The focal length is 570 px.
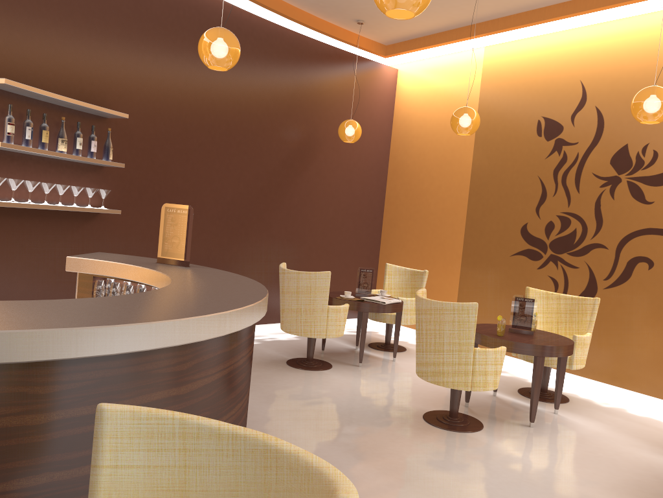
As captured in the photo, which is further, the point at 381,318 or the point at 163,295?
the point at 381,318

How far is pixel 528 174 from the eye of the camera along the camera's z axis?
22.1 feet

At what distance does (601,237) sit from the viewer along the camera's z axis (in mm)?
6036

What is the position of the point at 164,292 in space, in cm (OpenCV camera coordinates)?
(-78, 20, 268)

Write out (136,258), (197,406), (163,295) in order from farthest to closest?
(136,258), (163,295), (197,406)

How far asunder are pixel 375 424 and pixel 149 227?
3.08m

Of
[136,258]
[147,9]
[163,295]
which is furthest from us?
[147,9]

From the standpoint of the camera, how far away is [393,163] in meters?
8.44

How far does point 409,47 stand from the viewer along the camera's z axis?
7.69m

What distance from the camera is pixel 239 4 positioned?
664 centimetres

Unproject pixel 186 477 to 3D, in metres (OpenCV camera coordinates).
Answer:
(-0.36, 0.56, 1.41)

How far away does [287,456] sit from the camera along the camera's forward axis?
51.4 inches

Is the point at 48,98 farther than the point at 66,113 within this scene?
No

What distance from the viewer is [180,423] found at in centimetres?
142

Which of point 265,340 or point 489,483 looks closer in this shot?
point 489,483

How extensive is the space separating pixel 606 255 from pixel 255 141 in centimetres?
413

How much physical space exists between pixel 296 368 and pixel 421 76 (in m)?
4.63

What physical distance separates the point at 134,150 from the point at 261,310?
11.5 feet

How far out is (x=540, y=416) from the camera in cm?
495

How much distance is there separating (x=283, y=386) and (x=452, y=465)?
1817mm

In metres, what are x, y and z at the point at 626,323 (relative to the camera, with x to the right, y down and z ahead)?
(2.98, 0.76, 5.81)

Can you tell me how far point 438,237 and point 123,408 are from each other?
6.65m

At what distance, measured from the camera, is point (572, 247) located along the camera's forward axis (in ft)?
20.6
